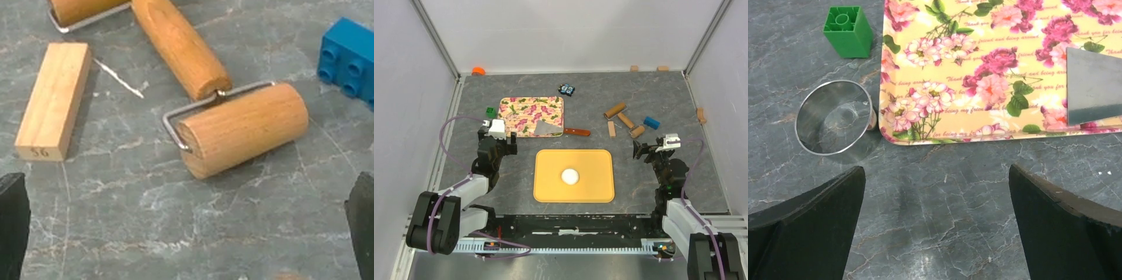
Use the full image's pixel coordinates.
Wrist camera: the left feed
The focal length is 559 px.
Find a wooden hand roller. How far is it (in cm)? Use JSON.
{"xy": [180, 43], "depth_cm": 30.3}
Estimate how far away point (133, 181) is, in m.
0.286
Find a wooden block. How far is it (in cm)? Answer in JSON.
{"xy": [54, 99], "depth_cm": 30.5}
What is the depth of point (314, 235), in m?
0.261
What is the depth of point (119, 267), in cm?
25.8
